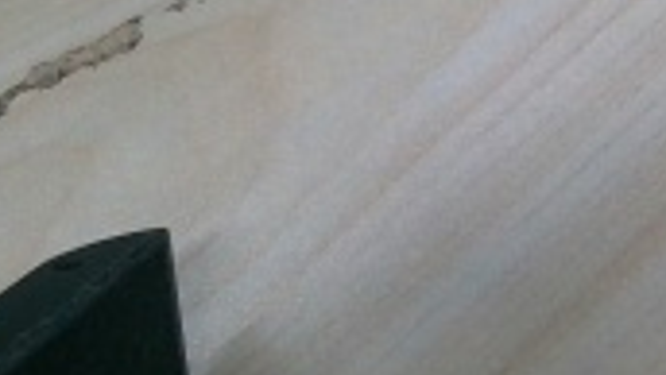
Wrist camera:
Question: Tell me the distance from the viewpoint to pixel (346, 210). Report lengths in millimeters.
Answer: 111

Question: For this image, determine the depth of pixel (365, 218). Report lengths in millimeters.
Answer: 110

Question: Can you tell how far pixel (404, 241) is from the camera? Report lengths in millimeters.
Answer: 108

